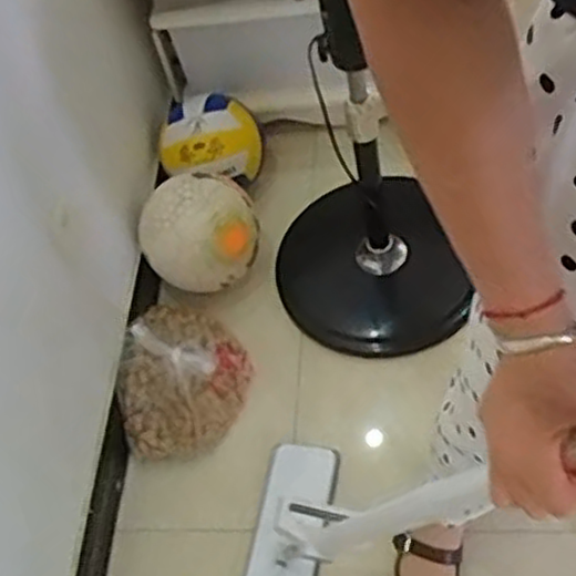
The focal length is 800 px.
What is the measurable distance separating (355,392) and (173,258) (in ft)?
1.24

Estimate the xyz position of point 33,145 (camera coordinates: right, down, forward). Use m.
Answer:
(-0.383, -0.214, 1.231)

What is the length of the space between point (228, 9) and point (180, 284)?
48.6 centimetres

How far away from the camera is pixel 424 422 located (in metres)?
1.28

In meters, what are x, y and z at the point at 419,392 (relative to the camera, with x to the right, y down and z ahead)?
(0.219, 0.174, 1.309)

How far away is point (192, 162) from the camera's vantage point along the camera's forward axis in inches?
57.24

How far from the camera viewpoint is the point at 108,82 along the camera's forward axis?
4.551 feet

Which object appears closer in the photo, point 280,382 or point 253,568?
point 253,568

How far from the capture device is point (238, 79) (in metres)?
1.57

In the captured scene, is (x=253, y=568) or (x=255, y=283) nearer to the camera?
(x=253, y=568)

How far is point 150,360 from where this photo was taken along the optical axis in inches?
52.88

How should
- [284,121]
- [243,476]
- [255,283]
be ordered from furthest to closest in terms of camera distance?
[284,121] > [255,283] > [243,476]

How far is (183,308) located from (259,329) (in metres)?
0.14

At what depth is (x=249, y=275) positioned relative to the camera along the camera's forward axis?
1468 millimetres

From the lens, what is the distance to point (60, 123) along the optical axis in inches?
50.25

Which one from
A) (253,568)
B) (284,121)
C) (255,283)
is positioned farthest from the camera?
(284,121)

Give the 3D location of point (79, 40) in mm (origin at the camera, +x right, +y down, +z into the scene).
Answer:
(-331, -392, 1301)

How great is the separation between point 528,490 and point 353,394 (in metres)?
0.85

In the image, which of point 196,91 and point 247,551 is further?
point 196,91

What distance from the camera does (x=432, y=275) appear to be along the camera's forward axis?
1.46m

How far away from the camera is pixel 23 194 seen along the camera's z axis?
1224 mm

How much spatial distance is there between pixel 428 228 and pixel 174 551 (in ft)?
2.32

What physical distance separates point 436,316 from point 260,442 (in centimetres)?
40.8
